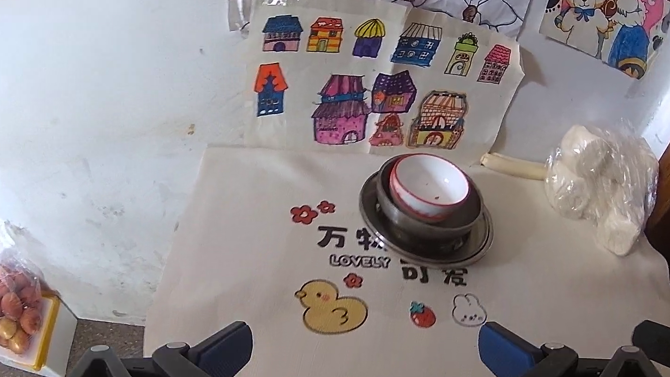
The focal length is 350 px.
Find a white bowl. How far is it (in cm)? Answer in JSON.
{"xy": [427, 185], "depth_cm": 39.0}
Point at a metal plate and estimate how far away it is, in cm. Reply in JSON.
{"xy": [464, 251], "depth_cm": 38.5}
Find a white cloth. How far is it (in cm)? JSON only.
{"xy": [239, 259], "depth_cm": 36.1}
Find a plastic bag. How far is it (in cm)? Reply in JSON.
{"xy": [602, 176], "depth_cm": 44.1}
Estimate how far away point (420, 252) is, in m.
0.369
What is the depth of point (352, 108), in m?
0.464
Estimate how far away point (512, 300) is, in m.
0.385
